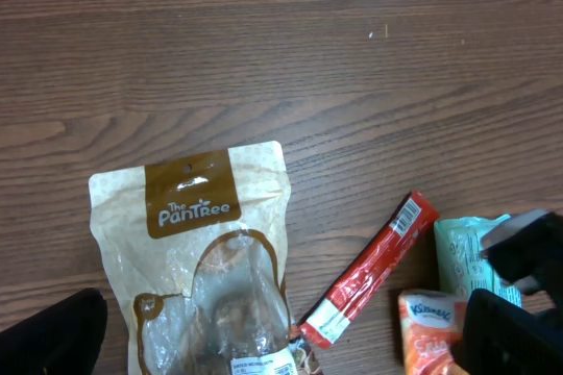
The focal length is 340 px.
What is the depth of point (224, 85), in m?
0.29
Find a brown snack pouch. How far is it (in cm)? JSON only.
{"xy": [188, 222], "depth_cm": 25.3}
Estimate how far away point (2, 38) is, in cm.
27.0
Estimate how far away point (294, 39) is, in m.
0.31
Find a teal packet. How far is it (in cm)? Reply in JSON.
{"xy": [468, 274], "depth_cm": 28.7}
